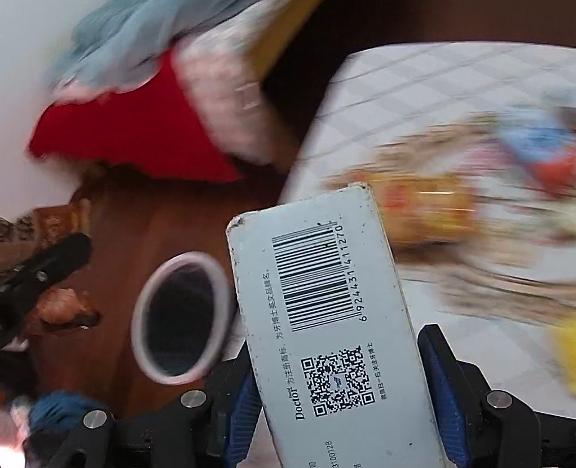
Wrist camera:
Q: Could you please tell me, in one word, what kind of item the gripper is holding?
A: Box
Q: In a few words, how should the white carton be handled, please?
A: Grip its sides gently, without crushing it.
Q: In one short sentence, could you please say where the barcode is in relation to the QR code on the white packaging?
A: The barcode is above the QR code on the white packaging.
Q: Relative to the orange snack bag seen at [427, 206], how far back does the point at [235, 30] sit? (Unit: cm) Return JSON.
A: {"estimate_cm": 37.2}
Q: depth from camera for the white toothpaste box seen at [332, 328]
(Unit: cm) Return JSON.
A: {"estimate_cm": 9.8}
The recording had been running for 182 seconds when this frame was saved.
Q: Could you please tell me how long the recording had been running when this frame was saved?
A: The recording had been running for 182 seconds.
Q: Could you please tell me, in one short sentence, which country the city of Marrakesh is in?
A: Marrakesh is in Morocco.
